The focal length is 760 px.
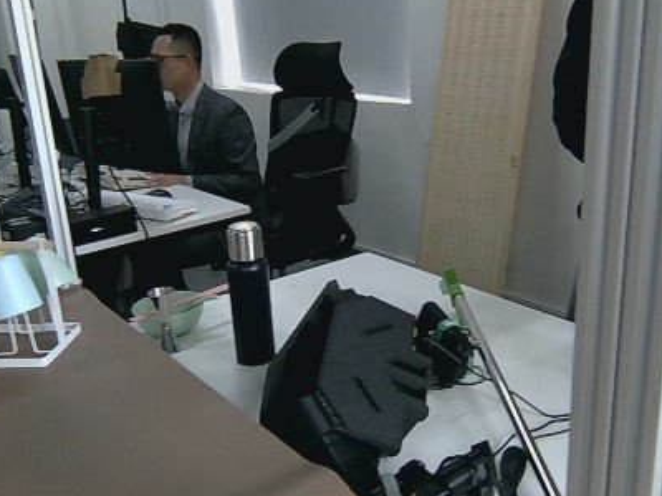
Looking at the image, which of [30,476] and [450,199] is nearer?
[30,476]

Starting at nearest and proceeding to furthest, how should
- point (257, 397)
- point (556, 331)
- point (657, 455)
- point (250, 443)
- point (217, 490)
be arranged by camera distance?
point (657, 455) < point (217, 490) < point (250, 443) < point (257, 397) < point (556, 331)

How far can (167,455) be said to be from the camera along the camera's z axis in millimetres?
885

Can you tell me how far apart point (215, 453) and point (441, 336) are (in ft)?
1.430

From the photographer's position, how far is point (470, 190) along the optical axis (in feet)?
9.461

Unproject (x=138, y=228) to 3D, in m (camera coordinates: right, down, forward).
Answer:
(-0.551, -0.054, 2.206)

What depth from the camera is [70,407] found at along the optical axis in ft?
3.321

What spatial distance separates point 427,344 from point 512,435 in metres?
0.198

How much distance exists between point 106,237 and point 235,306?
3.221 ft

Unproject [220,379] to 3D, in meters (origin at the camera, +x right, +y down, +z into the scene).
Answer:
(-0.184, 0.221, 1.280)

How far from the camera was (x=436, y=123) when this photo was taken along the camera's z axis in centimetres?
298.2

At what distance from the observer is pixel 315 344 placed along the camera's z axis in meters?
1.054

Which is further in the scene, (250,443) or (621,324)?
(250,443)

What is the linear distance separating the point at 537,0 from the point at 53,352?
2.088m

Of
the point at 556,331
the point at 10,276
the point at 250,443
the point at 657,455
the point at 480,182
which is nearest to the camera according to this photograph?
the point at 657,455

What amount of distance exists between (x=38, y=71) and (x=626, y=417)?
1.190 meters

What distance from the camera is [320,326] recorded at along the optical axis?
109.8 centimetres

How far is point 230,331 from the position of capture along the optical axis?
1.463m

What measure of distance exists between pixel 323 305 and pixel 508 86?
1864 millimetres

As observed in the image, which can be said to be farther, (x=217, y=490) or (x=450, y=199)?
(x=450, y=199)

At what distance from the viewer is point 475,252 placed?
9.508ft

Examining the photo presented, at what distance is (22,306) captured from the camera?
1.115m

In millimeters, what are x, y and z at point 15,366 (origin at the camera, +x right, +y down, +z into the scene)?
(-468, 176, 1145)
